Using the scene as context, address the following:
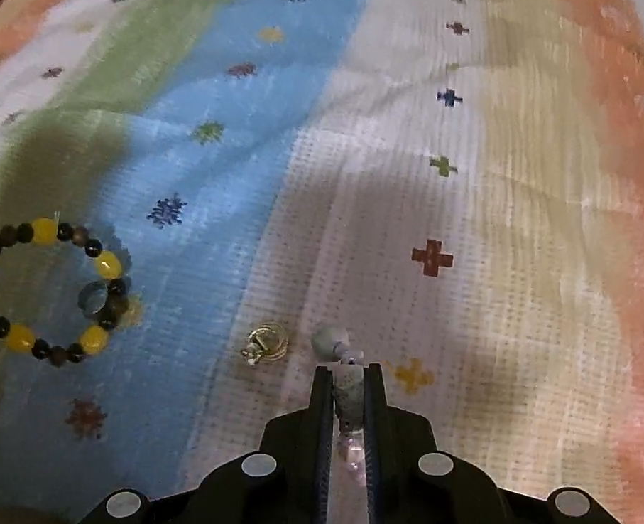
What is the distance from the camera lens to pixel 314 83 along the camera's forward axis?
26.9 cm

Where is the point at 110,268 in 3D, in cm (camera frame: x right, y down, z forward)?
(-10.9, 0.2, 20.6)

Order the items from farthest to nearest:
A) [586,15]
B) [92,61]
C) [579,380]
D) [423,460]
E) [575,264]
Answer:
[586,15], [92,61], [575,264], [579,380], [423,460]

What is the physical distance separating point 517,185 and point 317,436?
19.5 centimetres

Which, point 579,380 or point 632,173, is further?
point 632,173

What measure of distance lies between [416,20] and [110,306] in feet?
1.003

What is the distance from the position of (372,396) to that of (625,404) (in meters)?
0.158

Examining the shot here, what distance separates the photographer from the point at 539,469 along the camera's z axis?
15.8cm

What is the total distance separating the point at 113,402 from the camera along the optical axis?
18.0 centimetres

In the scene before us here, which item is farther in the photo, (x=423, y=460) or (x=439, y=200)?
(x=439, y=200)

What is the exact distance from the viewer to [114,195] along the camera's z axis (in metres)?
0.233

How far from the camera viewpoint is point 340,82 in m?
0.269

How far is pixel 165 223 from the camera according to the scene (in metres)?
0.223

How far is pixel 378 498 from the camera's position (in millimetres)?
71

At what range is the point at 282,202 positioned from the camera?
22.4 centimetres

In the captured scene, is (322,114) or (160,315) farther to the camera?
(322,114)

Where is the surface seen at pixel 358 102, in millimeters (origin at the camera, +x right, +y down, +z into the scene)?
(21, -98, 257)

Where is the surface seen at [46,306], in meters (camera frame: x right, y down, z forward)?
(-0.149, 0.022, 0.201)

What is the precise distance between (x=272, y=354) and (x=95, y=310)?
9.7cm

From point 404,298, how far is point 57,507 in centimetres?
19.5

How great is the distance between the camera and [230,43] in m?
0.297

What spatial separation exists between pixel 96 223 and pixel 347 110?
16.1cm

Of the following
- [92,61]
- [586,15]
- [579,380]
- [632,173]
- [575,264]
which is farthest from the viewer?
[586,15]
